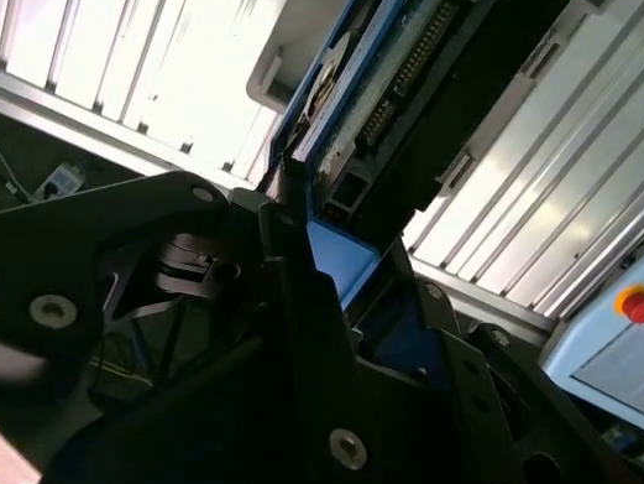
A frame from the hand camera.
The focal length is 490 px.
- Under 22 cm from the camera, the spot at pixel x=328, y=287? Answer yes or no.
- yes
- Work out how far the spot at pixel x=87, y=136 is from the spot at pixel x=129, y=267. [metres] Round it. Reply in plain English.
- The actual distance between the spot at pixel x=87, y=136 and the spot at pixel x=129, y=267 is close to 0.37 m.
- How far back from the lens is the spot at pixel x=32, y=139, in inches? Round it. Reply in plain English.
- The estimated depth of the spot at pixel x=32, y=139 from the camera is 48 in.
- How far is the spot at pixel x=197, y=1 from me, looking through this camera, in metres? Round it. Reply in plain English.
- The range from the camera to the spot at pixel x=197, y=1 is 0.37 m.
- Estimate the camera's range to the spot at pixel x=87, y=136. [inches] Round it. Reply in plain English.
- Relative to the camera, the spot at pixel x=87, y=136 sits at a depth of 16 in.
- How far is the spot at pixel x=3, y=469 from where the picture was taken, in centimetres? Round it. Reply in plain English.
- The z-distance from the camera to the spot at pixel x=3, y=469 is 6 cm.
